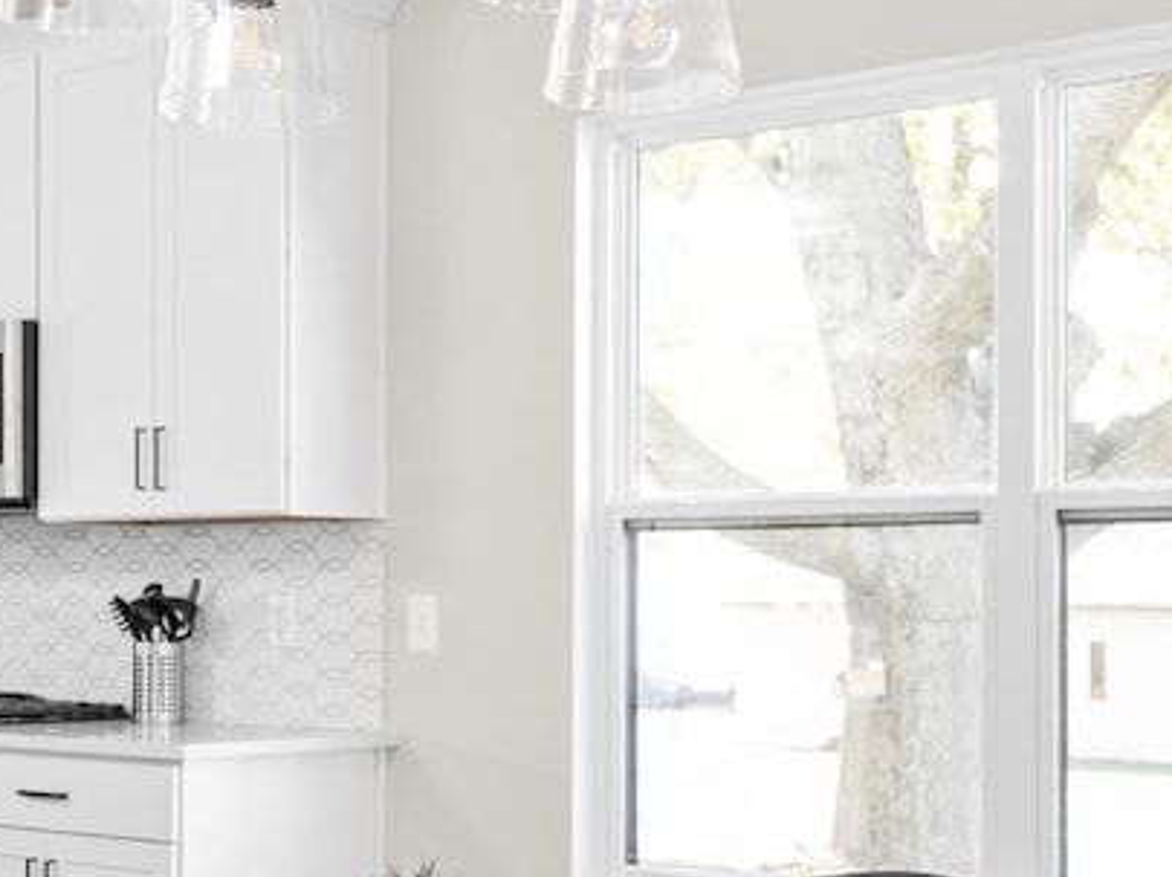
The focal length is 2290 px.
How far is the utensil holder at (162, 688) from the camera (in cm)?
520.7
